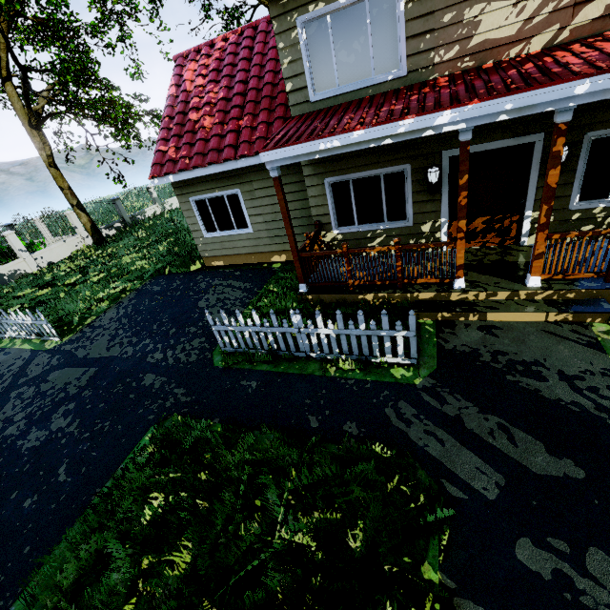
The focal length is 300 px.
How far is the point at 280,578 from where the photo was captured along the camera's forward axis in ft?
9.78

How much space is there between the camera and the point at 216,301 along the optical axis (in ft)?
28.5

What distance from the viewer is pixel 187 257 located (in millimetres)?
12555

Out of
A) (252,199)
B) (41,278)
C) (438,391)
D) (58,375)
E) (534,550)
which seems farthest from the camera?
(41,278)

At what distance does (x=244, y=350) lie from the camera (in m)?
6.23

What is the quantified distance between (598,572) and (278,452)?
133 inches

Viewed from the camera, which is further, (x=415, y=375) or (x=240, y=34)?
(x=240, y=34)

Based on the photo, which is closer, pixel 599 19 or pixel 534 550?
pixel 534 550

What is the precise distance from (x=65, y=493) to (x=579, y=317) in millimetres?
8551

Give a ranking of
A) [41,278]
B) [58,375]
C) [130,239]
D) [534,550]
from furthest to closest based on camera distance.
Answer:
[130,239] > [41,278] > [58,375] > [534,550]

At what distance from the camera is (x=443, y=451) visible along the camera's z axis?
12.6 feet

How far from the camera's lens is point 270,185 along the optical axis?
29.4ft

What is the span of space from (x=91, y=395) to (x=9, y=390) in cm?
275

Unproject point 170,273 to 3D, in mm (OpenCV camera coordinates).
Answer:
(-5134, -1215, 11609)

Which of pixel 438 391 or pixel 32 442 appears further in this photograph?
pixel 32 442

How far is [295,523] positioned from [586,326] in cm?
535

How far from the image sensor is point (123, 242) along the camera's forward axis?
1742cm

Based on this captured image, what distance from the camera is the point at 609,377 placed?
4164mm

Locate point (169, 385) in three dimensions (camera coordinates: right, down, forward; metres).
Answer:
(-2.73, 1.62, 6.13)

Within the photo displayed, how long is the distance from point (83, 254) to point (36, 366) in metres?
11.5

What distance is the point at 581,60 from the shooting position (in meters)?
4.23

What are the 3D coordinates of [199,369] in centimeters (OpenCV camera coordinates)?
(-220, 134, 636)

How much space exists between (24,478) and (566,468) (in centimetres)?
774
